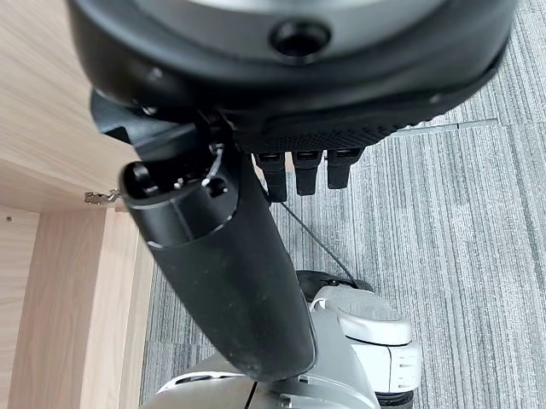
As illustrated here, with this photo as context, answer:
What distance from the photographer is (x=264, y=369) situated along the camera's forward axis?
0.102 m

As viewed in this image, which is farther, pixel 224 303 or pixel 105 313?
pixel 105 313

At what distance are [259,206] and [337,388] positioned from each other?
0.390 ft

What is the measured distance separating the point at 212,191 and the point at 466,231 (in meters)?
0.658

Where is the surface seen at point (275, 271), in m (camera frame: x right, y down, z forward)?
(0.001, 0.020, 0.087)

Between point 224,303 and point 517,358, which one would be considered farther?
point 517,358

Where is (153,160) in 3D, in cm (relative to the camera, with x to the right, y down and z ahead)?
(-3.0, -1.3, 6.7)

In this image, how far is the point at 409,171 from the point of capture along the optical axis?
24.06 inches

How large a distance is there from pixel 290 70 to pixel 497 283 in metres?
0.683

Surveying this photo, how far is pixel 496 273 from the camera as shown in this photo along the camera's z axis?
0.530 meters

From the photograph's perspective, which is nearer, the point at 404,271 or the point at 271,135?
the point at 271,135

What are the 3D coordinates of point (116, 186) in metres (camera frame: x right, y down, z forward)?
(-0.296, -0.050, 0.496)

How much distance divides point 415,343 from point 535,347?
45.3 centimetres

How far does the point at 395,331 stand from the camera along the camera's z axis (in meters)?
0.252

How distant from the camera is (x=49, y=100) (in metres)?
0.284

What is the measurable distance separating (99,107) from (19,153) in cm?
43.6

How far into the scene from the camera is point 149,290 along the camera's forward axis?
2.204 ft

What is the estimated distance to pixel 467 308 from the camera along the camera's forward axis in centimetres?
53.0

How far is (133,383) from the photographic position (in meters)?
0.605

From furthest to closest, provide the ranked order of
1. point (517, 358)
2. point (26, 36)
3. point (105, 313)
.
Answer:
point (105, 313) → point (517, 358) → point (26, 36)

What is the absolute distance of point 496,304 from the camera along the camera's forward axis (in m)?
0.519

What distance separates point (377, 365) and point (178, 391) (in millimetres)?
193

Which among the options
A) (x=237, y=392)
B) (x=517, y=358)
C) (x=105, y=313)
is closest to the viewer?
(x=237, y=392)
